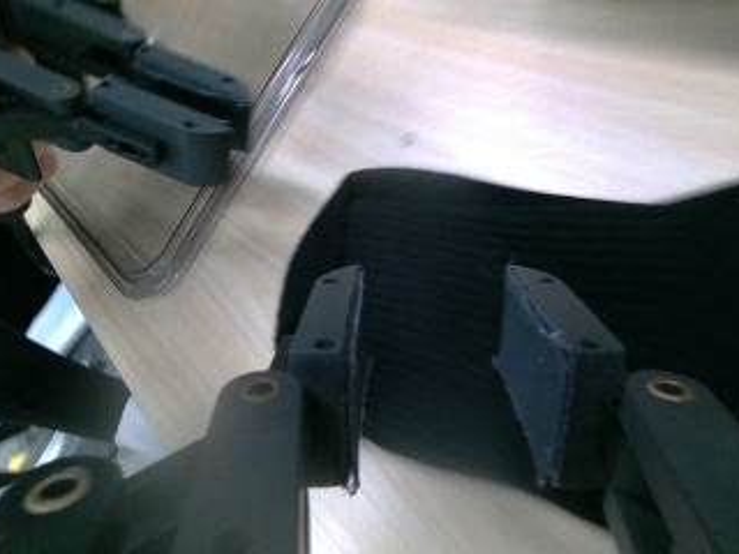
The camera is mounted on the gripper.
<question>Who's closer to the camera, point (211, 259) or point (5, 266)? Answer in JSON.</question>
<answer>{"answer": "point (211, 259)"}</answer>
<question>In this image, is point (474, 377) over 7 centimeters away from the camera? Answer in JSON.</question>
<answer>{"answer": true}</answer>
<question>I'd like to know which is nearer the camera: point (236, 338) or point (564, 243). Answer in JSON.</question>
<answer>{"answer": "point (564, 243)"}</answer>
